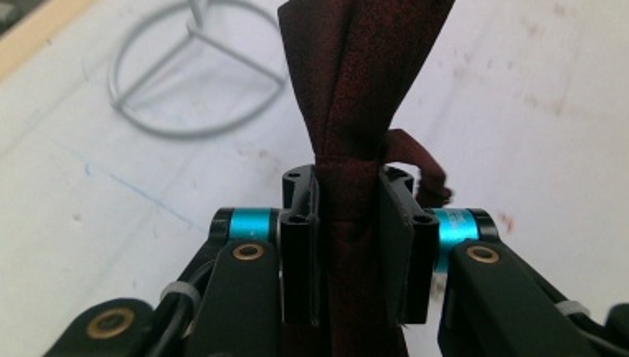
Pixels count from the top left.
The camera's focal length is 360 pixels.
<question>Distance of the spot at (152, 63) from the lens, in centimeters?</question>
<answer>I'd say 27.1 cm.</answer>
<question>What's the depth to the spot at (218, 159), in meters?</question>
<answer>It's 0.233 m away.</answer>
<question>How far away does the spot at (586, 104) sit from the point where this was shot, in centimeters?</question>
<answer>24.3 cm or so.</answer>
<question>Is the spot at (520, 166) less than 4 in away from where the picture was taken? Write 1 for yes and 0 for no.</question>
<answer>0</answer>
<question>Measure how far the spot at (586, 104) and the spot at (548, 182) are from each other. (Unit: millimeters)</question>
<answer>Looks like 71 mm.</answer>
